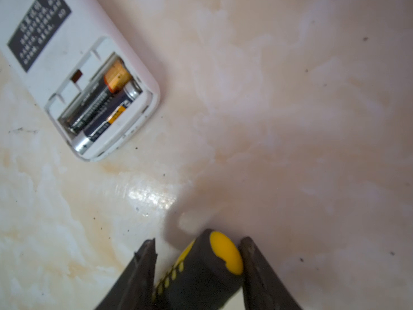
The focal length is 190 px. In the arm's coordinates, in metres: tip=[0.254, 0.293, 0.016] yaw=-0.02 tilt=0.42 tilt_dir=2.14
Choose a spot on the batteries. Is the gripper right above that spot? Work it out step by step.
Batteries: at (99, 102)
Going straight down, the gripper lands at: (193, 250)
Offset right in the picture ≈ -0.044 m
Offset up in the picture ≈ 0.068 m
Picture right, in the arm's axes = (cos(yaw), sin(yaw)) = (cos(-0.02), sin(-0.02)) = (1.000, -0.020)
Picture up, in the arm's axes = (-sin(yaw), cos(yaw)) = (0.020, 1.000)
Move = offset right · picture right + offset up · picture up = -0.044 · (1.000, -0.020) + 0.068 · (0.020, 1.000) = (-0.043, 0.069) m
Goal = tip + move = (0.254, 0.293) + (-0.043, 0.069) = (0.211, 0.362) m
Distance to move = √((-0.043)² + 0.069²) = 0.081 m
Lined up (within 0.02 m)? 0.081 ≥ 0.02, so no
